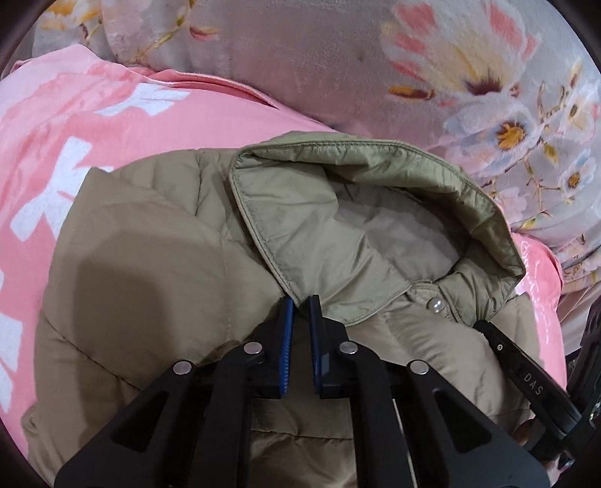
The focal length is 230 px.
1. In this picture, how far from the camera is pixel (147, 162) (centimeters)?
13.1 centimeters.
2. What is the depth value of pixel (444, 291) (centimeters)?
16.3 centimeters.
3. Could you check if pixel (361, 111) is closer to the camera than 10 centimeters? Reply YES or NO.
NO.
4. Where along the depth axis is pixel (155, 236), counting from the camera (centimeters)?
9.7 centimeters.
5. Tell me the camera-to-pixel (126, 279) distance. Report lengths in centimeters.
8.2 centimeters.
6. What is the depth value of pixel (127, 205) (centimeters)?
9.9 centimeters.
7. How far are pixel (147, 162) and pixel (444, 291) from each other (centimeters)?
25.0 centimeters.
